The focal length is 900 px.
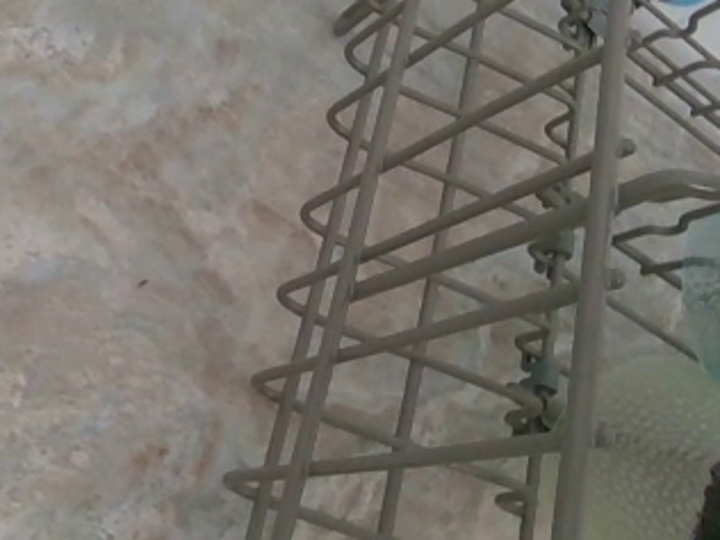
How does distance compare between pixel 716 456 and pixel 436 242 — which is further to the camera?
pixel 436 242

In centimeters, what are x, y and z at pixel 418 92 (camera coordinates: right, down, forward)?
(2.4, -7.5, 38.0)

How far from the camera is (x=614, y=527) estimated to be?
1.001 feet

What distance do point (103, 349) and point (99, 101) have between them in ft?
0.279

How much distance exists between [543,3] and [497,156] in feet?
0.285

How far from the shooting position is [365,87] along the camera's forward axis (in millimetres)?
363

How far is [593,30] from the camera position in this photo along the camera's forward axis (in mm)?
409

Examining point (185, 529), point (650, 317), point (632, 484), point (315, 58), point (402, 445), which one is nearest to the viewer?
point (185, 529)

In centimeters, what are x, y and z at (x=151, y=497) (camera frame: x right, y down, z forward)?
(-6.3, 6.9, 26.9)

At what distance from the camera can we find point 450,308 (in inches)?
14.43

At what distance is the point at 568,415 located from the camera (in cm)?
15.4

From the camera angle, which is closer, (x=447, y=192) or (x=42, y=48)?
(x=42, y=48)

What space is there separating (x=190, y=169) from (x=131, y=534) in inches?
4.81

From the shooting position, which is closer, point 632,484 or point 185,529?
point 185,529

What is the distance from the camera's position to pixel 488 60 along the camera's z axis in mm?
400

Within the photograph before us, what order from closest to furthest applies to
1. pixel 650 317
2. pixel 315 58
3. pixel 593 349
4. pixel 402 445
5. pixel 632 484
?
pixel 593 349 → pixel 632 484 → pixel 402 445 → pixel 315 58 → pixel 650 317

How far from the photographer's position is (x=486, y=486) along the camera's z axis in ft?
1.161

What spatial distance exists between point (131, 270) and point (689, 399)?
0.191 metres

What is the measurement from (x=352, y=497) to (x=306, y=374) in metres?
0.045

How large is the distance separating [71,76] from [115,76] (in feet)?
0.053

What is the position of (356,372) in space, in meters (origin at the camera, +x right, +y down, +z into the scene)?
(-0.002, 0.037, 0.330)

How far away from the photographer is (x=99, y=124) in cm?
29.0

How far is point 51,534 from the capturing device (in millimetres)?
248
